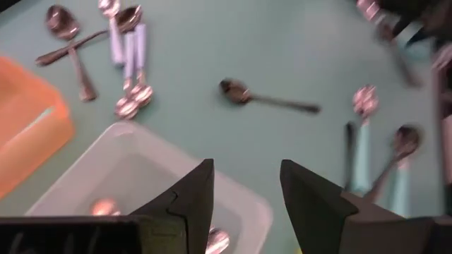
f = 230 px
> If you stood opposite the camera facing the lens, which side is the black spoon at column 407, row 137 on, left or right?
left
> If this photo were flipped top-to-bottom, would the dark-handled spoon at column 233, row 87 appear to the left or right of the teal handle at column 360, row 184?
left
> Seen from the camera, is the motion left or right when the hand shifts sideways from where the dark-handled spoon at column 233, row 87 is to where the black spoon at column 407, row 137 is?
right
> To approach the teal handle at column 360, row 184 from its side facing toward the gripper, should you come in from the left or right, in the camera's view?
left
